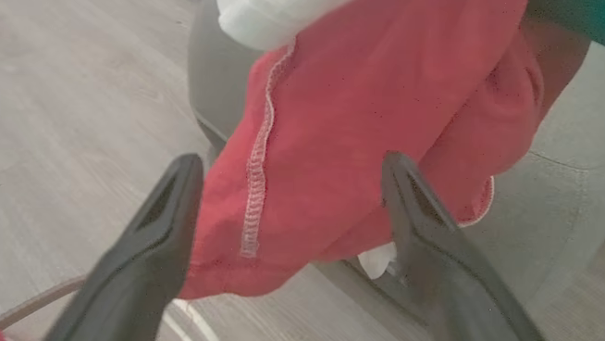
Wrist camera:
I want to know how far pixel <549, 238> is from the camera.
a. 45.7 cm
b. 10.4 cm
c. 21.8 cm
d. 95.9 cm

a. 45.7 cm

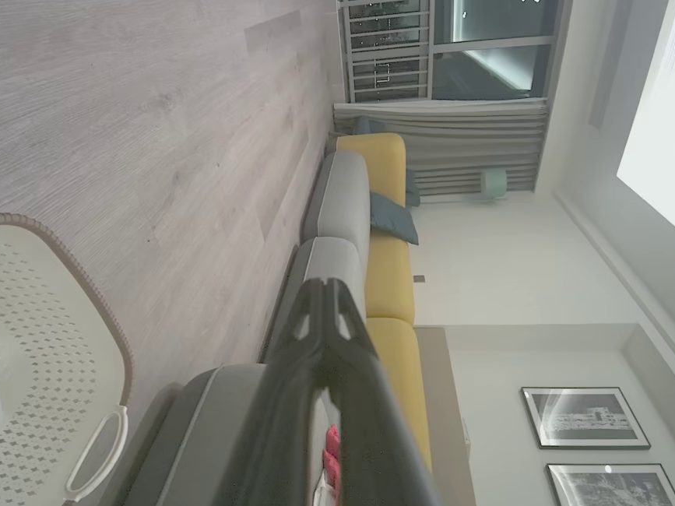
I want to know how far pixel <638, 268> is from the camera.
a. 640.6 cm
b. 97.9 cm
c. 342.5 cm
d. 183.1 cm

c. 342.5 cm

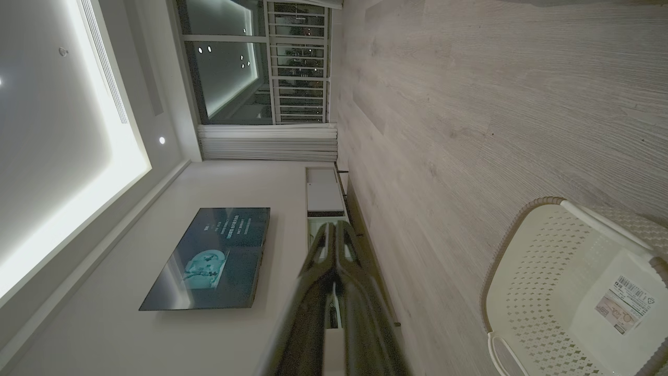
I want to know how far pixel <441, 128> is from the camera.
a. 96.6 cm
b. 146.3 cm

a. 96.6 cm

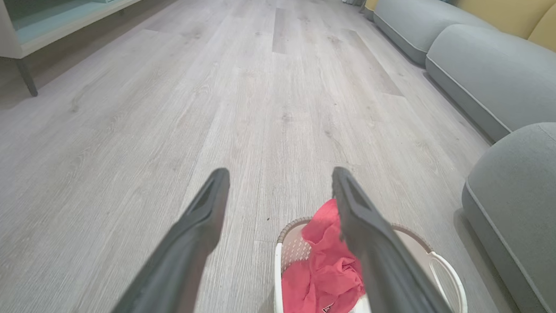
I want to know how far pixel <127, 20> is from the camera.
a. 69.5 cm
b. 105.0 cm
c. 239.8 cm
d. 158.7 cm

d. 158.7 cm

